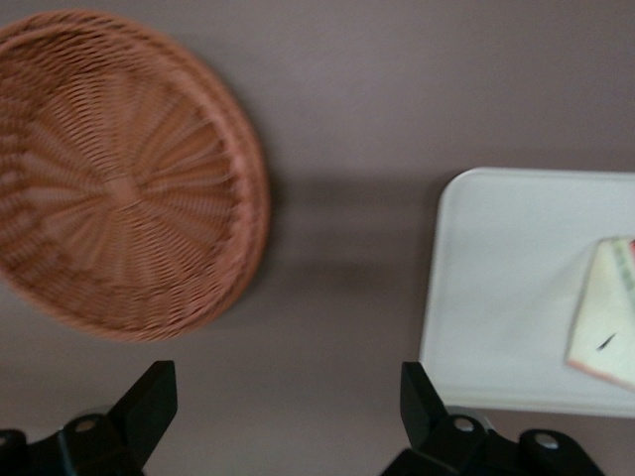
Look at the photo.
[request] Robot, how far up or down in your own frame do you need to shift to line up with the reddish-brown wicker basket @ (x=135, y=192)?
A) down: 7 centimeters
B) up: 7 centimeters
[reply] B) up: 7 centimeters
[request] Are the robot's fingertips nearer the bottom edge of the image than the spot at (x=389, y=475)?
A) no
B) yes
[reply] A) no
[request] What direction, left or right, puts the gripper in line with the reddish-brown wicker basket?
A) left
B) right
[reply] A) left
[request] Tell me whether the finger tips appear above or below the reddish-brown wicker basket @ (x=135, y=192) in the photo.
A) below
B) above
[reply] A) below
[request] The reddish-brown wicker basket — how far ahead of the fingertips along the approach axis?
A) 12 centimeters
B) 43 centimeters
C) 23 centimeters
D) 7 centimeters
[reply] C) 23 centimeters
